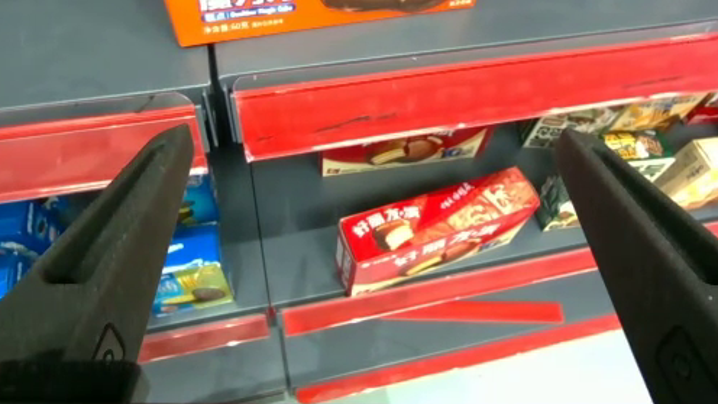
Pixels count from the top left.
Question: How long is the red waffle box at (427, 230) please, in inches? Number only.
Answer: 10.1

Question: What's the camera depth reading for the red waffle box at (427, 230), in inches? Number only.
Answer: 21.2

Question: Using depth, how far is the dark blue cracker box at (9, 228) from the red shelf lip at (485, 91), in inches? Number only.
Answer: 18.8

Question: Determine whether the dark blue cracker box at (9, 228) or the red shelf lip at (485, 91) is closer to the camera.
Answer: red shelf lip

